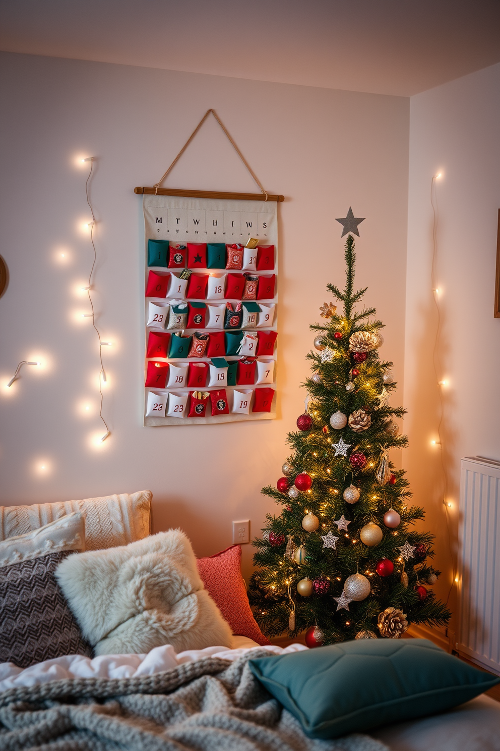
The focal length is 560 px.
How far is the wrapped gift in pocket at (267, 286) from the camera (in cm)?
241.2
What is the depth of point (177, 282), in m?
2.264
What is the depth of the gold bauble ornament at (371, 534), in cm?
198.9
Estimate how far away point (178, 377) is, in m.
2.291
